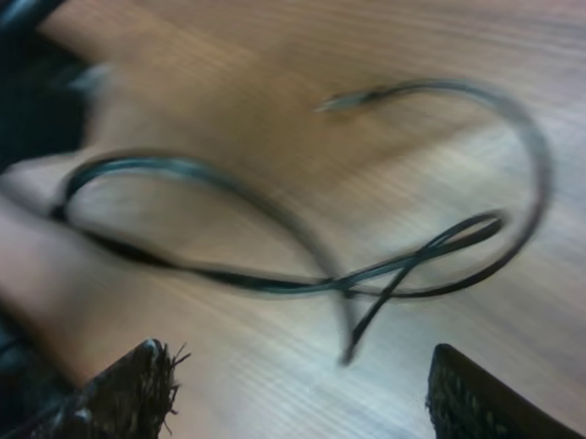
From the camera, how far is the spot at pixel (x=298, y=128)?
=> 29.6cm.
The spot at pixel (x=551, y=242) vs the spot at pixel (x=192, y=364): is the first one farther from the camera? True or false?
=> False.
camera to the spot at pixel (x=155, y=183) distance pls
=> 36.2cm.
